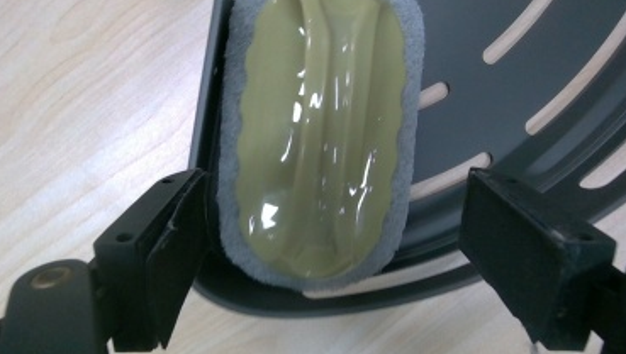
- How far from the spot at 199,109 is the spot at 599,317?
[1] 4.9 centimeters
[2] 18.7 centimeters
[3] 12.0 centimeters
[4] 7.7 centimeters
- [3] 12.0 centimeters
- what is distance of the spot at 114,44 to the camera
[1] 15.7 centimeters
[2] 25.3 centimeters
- [1] 15.7 centimeters
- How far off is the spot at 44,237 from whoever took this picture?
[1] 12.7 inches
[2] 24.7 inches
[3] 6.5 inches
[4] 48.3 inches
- [3] 6.5 inches
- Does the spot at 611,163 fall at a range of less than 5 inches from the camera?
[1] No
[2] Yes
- [1] No
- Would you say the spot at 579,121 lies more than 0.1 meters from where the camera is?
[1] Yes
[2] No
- [1] Yes
